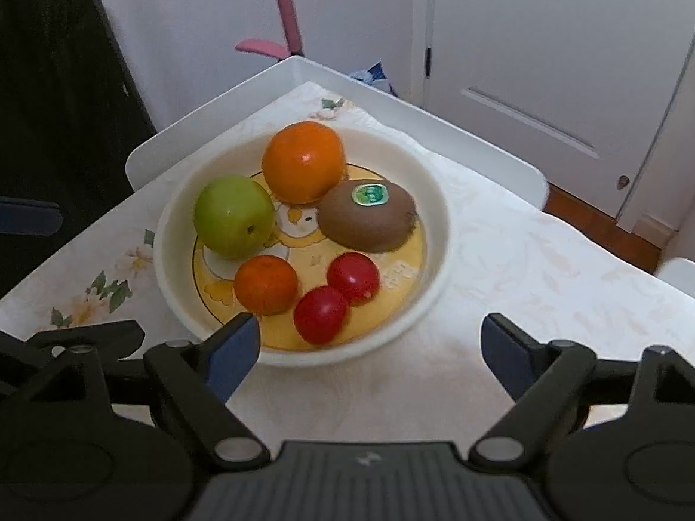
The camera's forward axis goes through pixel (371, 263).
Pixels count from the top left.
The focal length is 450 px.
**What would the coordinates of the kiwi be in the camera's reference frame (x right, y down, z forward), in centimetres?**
(0.0, -0.2, 27.8)

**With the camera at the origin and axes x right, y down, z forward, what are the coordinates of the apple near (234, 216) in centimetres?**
(-8.3, -0.2, 26.9)

